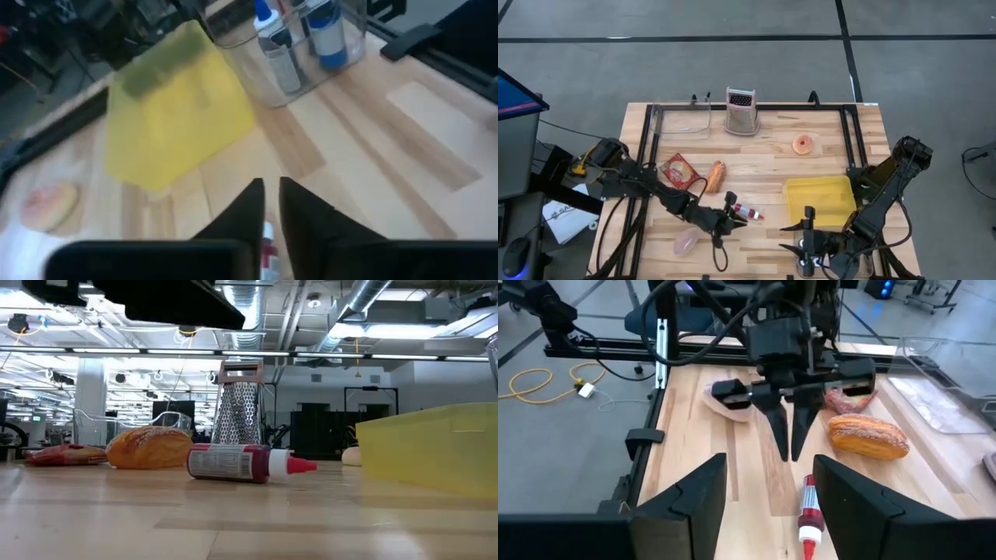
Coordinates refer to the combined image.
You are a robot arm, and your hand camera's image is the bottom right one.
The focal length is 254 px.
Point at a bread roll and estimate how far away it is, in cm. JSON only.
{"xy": [868, 437], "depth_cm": 42.8}
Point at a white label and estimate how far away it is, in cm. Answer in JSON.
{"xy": [809, 496], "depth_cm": 36.4}
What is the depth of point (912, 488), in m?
0.418
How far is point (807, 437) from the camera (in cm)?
48.4
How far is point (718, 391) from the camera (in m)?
0.299
